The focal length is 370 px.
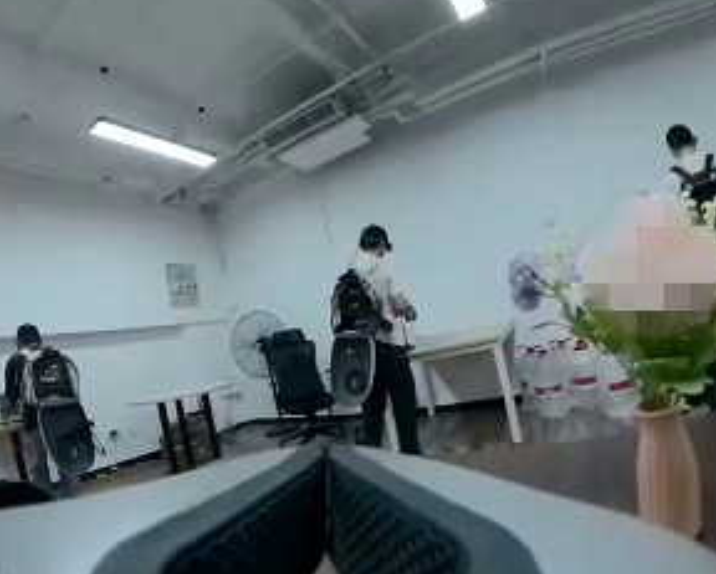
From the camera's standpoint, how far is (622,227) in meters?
0.24

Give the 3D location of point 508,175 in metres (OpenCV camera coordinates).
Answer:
(1.318, -0.958, 3.077)

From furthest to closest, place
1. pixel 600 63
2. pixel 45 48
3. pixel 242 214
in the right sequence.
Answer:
pixel 242 214, pixel 600 63, pixel 45 48

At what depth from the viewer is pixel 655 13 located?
2.01 metres

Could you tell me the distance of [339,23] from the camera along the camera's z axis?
8.276ft

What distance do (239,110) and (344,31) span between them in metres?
1.29

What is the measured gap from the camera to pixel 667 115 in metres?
2.39

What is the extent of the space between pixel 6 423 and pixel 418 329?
357.8 centimetres

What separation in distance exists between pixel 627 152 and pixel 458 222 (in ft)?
5.08

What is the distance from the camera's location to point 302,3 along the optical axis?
242.1 centimetres

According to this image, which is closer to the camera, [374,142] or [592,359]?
[592,359]

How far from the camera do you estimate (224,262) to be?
15.231 feet

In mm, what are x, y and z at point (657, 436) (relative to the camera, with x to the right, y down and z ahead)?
(243, 124, 254)

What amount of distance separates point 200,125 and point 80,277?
192.9 centimetres

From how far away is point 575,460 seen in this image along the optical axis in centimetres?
47.2

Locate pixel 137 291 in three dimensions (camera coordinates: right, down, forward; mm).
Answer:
(-2356, 79, 3667)

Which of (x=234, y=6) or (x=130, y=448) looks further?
(x=130, y=448)

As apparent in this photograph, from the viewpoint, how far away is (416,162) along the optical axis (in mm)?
3490

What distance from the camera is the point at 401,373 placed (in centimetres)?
226.6

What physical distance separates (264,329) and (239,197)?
1.74 m

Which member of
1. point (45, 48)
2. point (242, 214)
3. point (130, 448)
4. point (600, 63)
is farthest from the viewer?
point (242, 214)

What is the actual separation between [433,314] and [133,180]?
3.40 meters

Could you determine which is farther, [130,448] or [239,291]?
[239,291]
